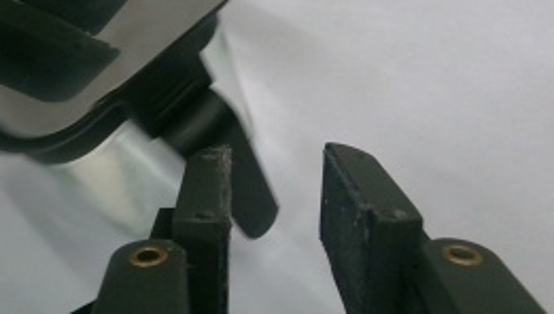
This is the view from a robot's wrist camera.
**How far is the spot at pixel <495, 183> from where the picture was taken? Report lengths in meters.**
I'd estimate 0.168 m.

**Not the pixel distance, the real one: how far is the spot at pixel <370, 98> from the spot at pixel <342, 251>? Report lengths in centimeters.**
It comes to 11.6 cm.

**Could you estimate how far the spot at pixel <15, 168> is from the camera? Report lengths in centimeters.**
Close to 20.8 cm.

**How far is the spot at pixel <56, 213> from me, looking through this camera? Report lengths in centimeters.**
19.2 cm.

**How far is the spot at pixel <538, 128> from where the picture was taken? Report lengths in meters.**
Roughly 0.176 m from the viewpoint.

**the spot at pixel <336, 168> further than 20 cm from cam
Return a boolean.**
False

